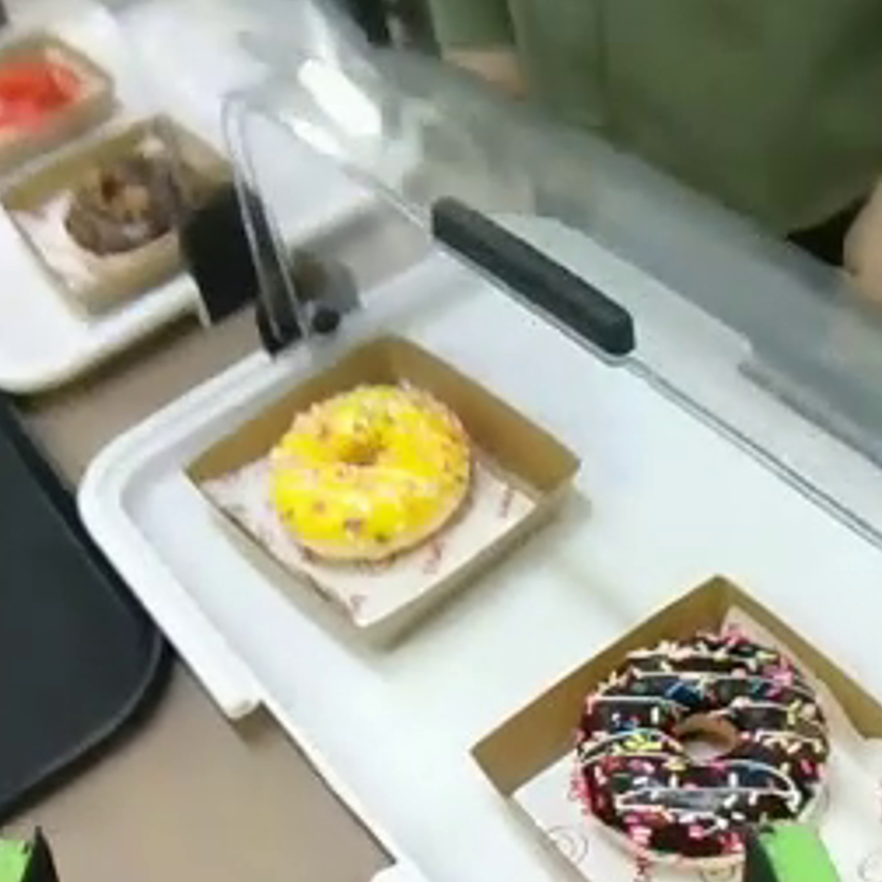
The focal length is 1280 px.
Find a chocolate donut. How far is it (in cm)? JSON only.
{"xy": [715, 687], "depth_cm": 47.3}
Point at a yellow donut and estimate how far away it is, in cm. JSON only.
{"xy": [376, 467], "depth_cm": 61.1}
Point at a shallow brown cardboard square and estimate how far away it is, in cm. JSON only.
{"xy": [516, 442], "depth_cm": 61.0}
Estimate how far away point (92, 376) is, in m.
0.79
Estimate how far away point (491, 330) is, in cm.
68.9
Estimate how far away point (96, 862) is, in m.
0.54
